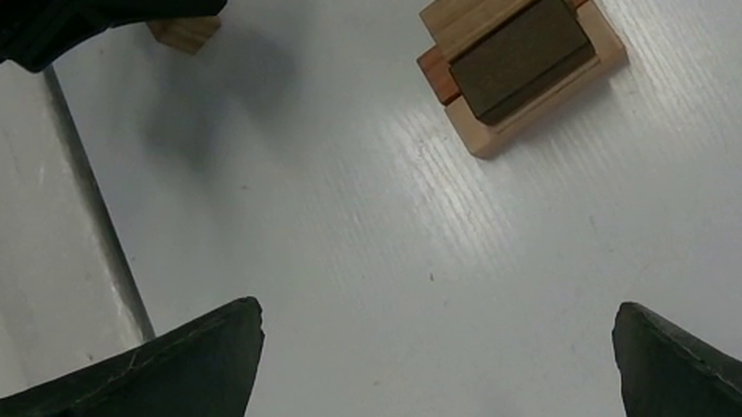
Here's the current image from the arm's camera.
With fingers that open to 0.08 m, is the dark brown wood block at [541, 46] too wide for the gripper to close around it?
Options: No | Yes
No
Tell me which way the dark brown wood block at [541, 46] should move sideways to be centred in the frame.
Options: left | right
left
